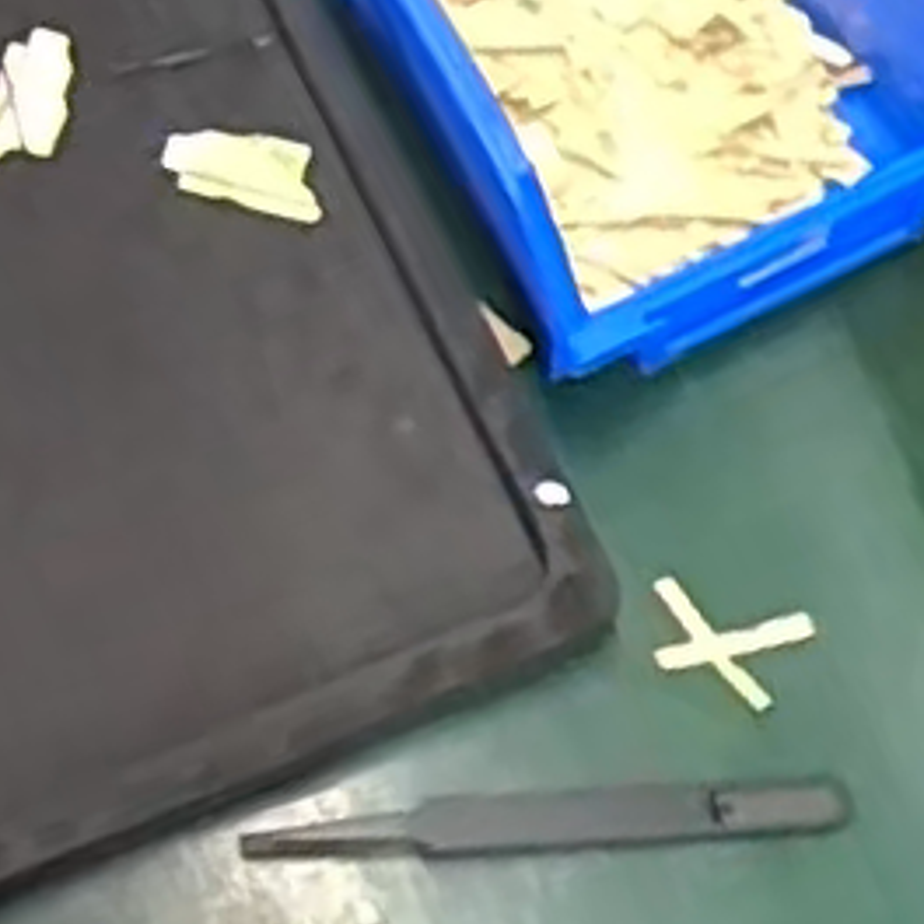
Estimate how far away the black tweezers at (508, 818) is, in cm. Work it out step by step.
Opposite edges: (240, 838), (850, 802)
Actual size across the view ≈ 11.6 cm
Apparent size = √((850 − 240)² + (838 − 802)²) = 611 px
Focal length ≈ 1940 px
Distance = focal length × actual size ÷ apparent size = 1940 × 11.6 ÷ 611 = 36.8 cm
